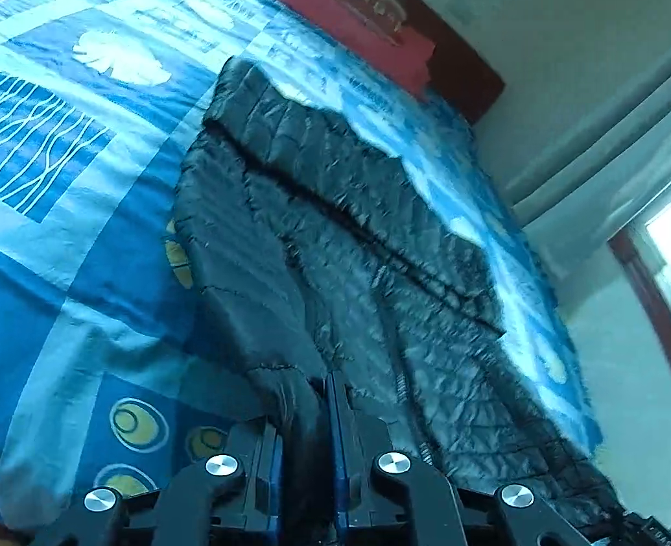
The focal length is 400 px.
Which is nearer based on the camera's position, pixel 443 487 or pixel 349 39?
pixel 443 487

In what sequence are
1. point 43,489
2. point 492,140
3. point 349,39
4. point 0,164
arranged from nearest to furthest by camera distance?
point 43,489
point 0,164
point 349,39
point 492,140

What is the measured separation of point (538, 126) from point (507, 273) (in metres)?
1.003

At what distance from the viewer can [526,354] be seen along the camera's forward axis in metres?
0.714

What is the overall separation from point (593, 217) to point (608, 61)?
105.3cm

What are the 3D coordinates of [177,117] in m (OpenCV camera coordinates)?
(-0.173, -0.175, 0.394)

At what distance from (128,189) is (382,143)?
2.144 ft

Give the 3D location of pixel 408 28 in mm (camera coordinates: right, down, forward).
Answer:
(357, -1132, 1579)

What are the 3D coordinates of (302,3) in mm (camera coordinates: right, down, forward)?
(-107, -1039, 1275)

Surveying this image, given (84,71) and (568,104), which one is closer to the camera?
(84,71)

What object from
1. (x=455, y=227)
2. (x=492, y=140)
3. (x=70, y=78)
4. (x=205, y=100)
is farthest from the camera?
(x=492, y=140)

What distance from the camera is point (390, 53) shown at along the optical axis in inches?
57.42

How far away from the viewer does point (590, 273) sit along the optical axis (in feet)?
3.420

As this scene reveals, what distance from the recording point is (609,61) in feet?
4.369

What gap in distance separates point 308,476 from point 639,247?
1.261m

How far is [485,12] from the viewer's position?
164.5 centimetres

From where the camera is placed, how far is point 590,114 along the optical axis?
3.635ft

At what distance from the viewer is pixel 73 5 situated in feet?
1.256

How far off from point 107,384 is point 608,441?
3.419 ft

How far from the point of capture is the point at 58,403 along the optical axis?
16.8cm

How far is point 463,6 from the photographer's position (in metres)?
1.633

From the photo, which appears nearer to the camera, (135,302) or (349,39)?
(135,302)

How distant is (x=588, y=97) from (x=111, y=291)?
178.8cm
